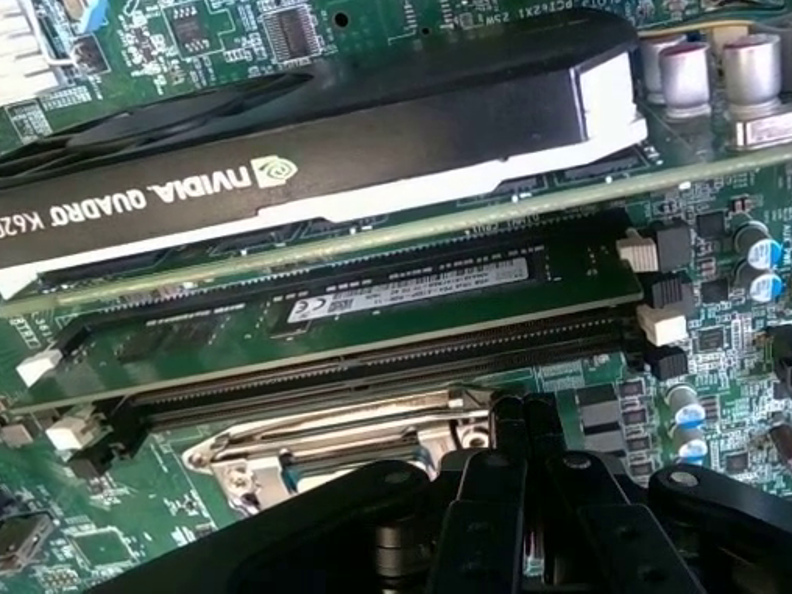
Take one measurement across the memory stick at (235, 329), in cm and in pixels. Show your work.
Real size ≈ 13.8 cm
Opposite edges: (17, 372), (616, 256)
Apparent size = √((616 - 17)² + (372 - 256)²) = 610 px
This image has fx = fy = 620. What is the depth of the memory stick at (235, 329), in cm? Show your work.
Distance from the camera = focal length × real size / apparent size = 620 × 13.8 / 610 = 14.0 cm
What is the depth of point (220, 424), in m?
0.17
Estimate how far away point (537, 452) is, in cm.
11.8
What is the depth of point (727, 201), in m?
0.15
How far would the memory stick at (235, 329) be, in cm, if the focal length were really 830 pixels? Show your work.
Distance from the camera = focal length × real size / apparent size = 830 × 13.8 / 610 = 18.8 cm
